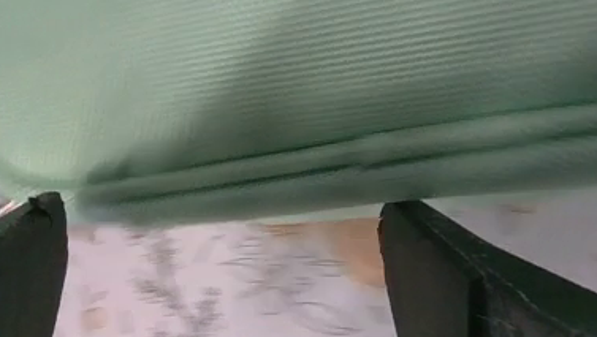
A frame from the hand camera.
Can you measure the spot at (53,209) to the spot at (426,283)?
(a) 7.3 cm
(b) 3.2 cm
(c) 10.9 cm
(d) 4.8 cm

a

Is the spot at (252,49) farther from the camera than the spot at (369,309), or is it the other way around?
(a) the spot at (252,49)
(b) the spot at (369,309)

b

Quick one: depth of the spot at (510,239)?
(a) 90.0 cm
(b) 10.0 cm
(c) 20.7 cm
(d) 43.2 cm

c

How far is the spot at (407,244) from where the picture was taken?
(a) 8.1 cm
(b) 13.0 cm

b

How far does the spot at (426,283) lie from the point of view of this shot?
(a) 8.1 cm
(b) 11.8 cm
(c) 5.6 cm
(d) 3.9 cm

b

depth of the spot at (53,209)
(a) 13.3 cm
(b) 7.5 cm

a

